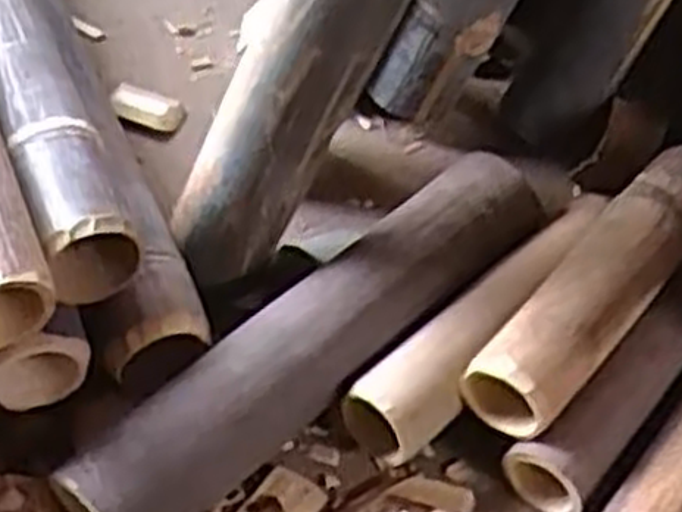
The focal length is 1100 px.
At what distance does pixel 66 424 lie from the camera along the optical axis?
0.674 m

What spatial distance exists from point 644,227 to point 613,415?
11.8 centimetres

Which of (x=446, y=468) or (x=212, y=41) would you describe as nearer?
(x=446, y=468)

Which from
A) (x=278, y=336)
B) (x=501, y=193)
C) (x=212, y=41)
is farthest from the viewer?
(x=212, y=41)

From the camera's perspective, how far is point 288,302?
0.674 m

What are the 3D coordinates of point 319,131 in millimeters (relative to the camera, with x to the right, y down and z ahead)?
(-12, -72, 636)

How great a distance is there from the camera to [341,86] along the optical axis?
61.4 centimetres

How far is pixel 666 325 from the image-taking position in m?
0.708

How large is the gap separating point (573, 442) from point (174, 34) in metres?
0.478

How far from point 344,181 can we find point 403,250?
154 millimetres

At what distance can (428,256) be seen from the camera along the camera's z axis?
2.289 ft

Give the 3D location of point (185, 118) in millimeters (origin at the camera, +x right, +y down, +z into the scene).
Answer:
(-122, -108, 854)

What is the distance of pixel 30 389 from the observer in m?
0.639

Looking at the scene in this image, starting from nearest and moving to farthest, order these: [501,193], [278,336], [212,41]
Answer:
[278,336] < [501,193] < [212,41]

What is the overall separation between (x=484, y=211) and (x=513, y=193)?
0.027 m

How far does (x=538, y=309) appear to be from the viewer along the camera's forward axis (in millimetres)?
654

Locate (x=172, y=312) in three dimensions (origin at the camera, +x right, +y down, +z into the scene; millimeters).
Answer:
(-99, 33, 644)

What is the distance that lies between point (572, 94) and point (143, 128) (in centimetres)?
32.4

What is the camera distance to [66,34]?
816 mm

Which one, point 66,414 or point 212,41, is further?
point 212,41

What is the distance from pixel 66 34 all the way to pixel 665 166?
17.40 inches

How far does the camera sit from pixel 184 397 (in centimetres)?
61.0

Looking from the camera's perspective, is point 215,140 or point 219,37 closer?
point 215,140
